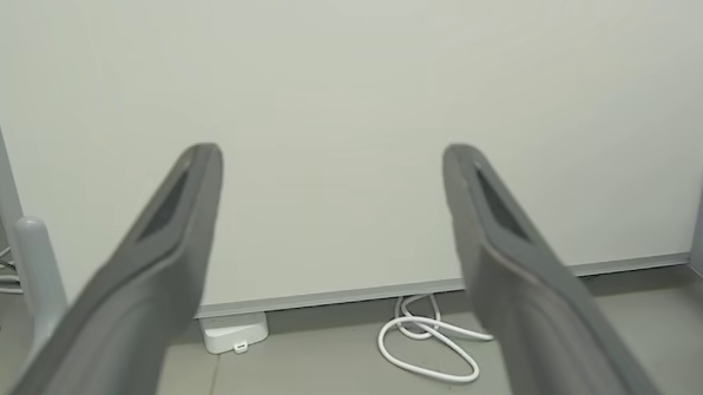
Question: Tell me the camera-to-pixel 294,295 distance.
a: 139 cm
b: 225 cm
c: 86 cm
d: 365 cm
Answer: c

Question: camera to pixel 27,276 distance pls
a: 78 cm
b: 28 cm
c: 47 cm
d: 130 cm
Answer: a

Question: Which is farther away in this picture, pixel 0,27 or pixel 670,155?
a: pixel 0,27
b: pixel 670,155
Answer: b

